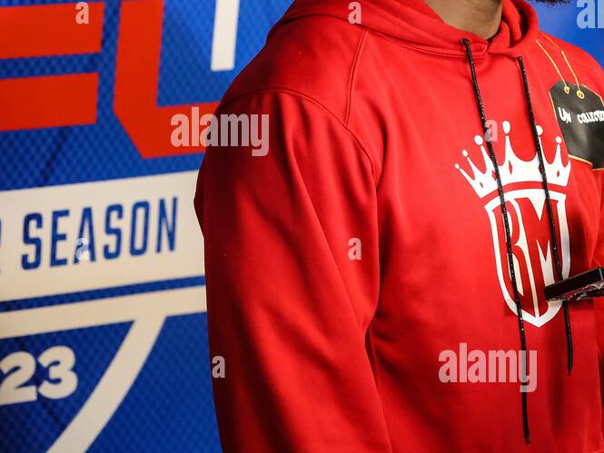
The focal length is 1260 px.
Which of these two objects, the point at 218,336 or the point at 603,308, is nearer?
the point at 218,336

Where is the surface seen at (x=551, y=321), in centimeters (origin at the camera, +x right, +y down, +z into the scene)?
(32, 12, 164)

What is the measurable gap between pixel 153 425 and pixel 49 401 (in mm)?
204

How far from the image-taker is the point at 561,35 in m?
2.55

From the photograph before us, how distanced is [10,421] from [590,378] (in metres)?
1.01

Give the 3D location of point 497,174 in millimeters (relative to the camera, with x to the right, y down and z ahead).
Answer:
(242, -65, 1579)

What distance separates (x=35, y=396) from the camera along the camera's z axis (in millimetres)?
2180

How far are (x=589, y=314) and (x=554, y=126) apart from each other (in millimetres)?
251

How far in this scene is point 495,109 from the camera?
5.34ft

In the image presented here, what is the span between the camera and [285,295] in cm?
141

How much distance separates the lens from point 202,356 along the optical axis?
232 centimetres

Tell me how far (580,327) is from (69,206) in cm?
94

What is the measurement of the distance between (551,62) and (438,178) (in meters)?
0.33

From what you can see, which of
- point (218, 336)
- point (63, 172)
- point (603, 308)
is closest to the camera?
point (218, 336)

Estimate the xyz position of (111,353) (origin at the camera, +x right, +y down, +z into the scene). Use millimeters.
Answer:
(-339, 226, 2230)

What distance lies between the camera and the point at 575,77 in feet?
5.76

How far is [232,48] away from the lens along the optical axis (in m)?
2.28

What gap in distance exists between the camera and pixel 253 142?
4.68 ft

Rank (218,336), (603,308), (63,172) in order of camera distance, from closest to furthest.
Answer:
1. (218,336)
2. (603,308)
3. (63,172)

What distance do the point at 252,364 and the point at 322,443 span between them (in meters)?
0.12

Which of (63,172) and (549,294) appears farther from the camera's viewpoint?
(63,172)

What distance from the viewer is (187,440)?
2312mm

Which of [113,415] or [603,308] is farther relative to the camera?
[113,415]
